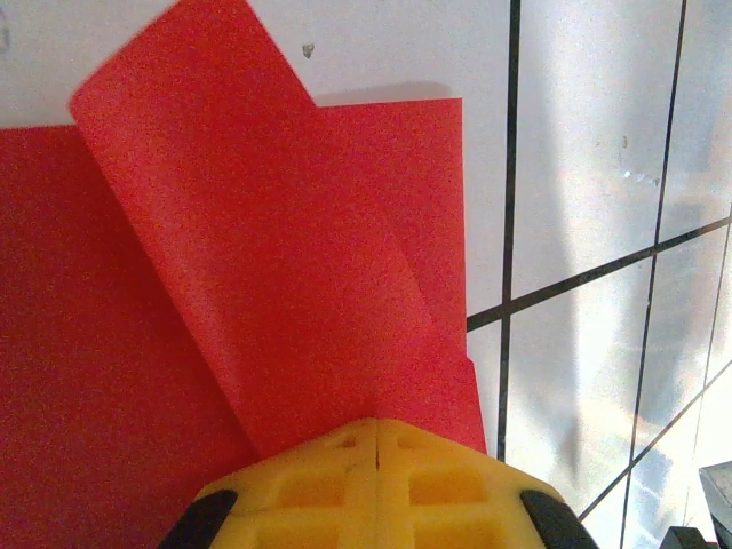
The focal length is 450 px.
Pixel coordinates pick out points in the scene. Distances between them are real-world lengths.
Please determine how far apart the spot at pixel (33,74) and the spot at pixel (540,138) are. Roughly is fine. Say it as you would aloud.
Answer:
eleven centimetres
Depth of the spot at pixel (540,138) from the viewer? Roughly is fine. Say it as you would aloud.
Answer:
twelve centimetres
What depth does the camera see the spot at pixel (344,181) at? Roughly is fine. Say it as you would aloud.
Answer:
seven centimetres
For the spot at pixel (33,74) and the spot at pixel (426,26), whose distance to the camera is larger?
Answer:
the spot at pixel (426,26)
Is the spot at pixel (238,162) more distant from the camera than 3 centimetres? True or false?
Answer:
true
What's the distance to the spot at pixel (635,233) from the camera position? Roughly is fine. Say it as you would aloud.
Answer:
sixteen centimetres
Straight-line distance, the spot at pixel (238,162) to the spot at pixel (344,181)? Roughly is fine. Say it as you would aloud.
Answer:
two centimetres
